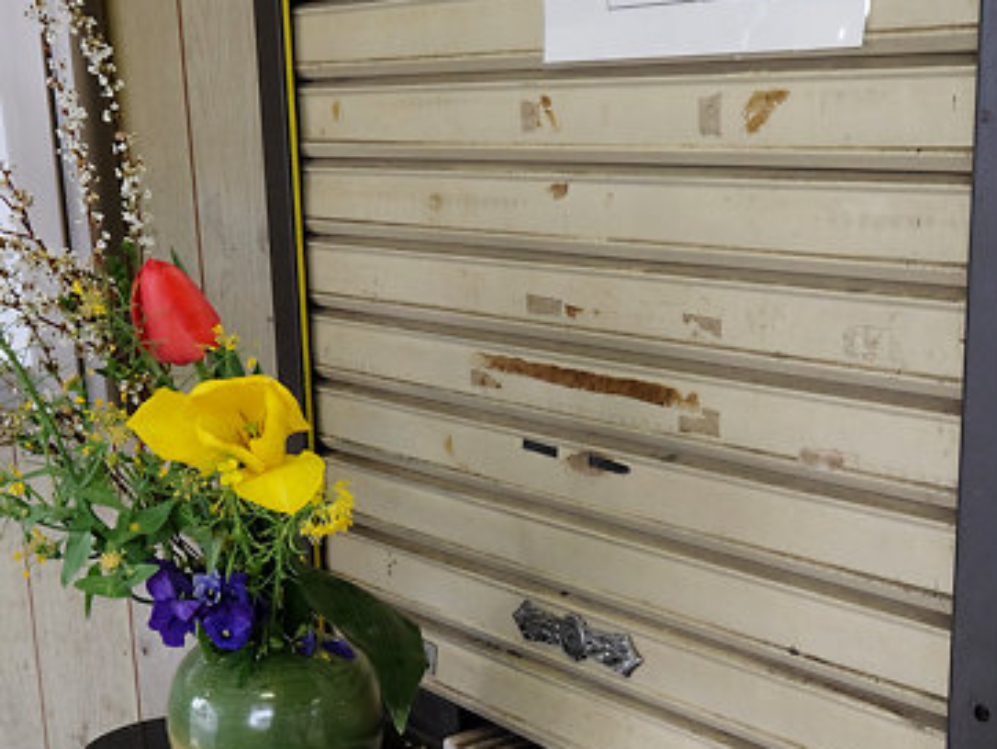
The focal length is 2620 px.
Distance of the yellow flower located at (235, 439) from the lens? Roughly is fine. Tell me briefly. -> The distance between the lens and the yellow flower located at (235, 439) is 1.5 meters.
The yellow flower located at (235, 439) length? Roughly is fine. Tell me briefly. -> Measured along its longest side, the yellow flower located at (235, 439) is about 0.1 meters.
